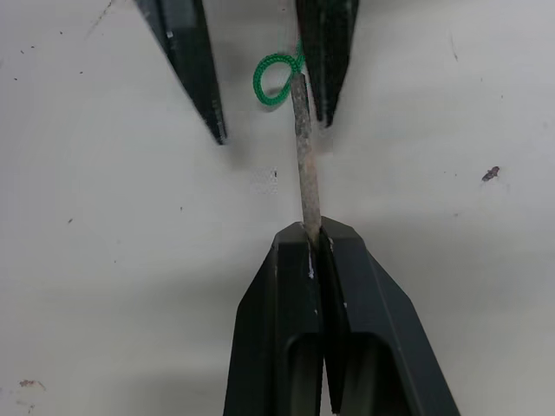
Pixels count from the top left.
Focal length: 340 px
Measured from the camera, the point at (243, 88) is 5 inches away.
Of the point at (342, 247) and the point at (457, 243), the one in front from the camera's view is the point at (342, 247).
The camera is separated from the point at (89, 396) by 4 inches.
